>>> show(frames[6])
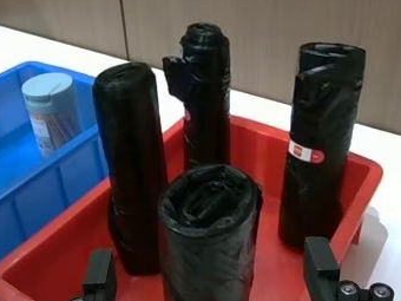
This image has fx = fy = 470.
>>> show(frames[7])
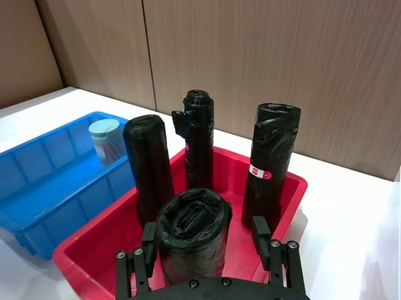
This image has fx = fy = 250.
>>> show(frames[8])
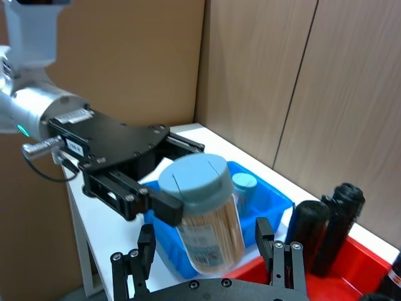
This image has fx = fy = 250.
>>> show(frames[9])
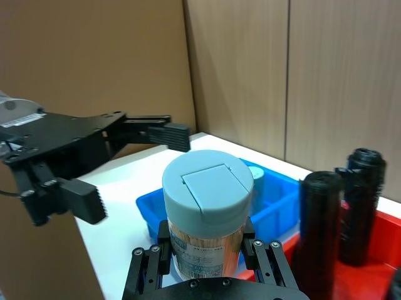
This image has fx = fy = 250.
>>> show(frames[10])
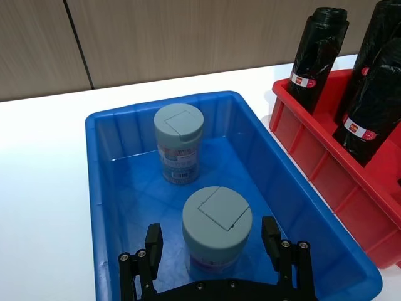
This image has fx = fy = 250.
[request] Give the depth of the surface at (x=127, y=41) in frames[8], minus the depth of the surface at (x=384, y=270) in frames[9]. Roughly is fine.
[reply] 37 centimetres
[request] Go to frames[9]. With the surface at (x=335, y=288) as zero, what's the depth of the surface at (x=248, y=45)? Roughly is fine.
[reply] 32 centimetres
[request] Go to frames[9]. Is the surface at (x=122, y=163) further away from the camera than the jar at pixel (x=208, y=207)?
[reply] Yes
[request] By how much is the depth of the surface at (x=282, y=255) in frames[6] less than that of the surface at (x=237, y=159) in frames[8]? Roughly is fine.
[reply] 36 centimetres
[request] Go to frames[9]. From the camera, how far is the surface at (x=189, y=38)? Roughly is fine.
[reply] 81 centimetres
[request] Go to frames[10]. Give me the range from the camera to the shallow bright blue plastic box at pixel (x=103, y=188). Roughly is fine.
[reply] 20 centimetres
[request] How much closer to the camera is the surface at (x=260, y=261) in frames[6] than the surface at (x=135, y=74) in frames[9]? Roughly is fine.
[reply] 37 centimetres
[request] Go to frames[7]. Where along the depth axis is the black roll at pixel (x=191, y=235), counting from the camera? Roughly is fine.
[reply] 14 centimetres
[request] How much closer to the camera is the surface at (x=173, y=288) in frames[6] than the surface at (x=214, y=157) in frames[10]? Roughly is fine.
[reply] 10 centimetres
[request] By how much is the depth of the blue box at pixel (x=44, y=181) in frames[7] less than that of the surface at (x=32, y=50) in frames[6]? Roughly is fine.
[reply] 32 centimetres
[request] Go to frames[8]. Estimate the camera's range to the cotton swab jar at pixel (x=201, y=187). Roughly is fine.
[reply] 15 centimetres
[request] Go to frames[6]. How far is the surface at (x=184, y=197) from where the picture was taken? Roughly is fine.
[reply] 21 centimetres
